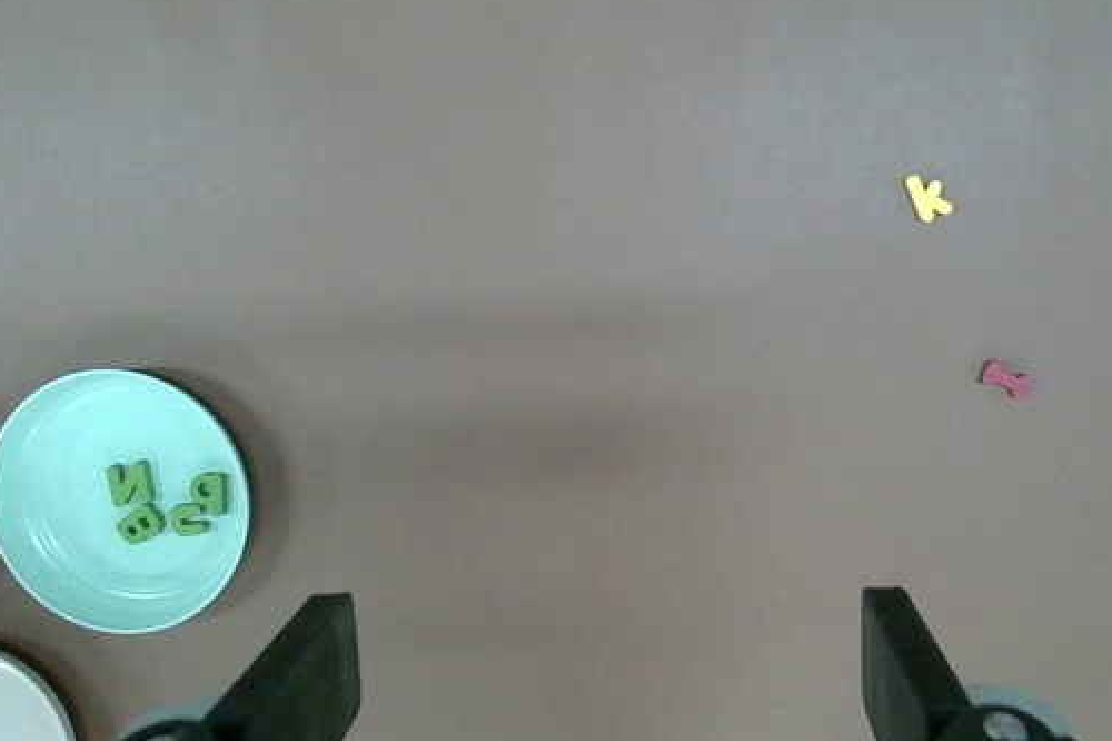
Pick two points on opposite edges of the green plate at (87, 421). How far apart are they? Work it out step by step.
True size ~ 19.2 cm
Edge pixels: (60, 615), (174, 388)
Size in the image = sqrt((174 - 60)**2 + (615 - 388)**2) = 254 px
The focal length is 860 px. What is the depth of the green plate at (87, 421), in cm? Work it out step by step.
Depth = focal length * true size / size in the image = 860 * 19.2 / 254 = 65.0 cm
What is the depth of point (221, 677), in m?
0.66
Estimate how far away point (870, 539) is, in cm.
61.7
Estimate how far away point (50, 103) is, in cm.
62.4
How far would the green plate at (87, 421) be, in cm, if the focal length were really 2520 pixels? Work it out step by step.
Depth = focal length * true size / size in the image = 2520 * 19.2 / 254 = 190.5 cm
